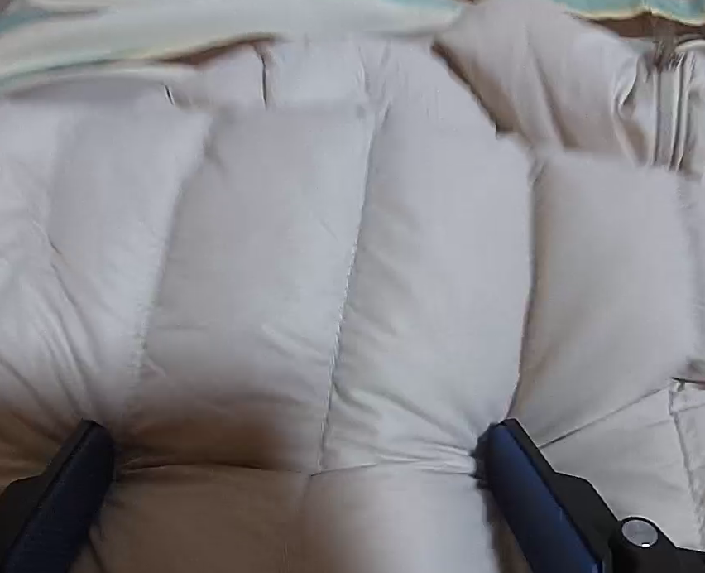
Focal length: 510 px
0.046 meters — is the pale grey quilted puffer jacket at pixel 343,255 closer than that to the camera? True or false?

False

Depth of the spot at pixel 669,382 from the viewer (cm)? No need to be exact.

10 centimeters

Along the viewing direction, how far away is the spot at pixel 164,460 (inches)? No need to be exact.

4 inches

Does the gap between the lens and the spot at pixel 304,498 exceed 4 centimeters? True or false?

True

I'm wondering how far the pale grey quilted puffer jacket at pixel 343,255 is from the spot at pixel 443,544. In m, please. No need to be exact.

0.06 meters

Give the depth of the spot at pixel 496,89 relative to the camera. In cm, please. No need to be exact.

18 centimeters

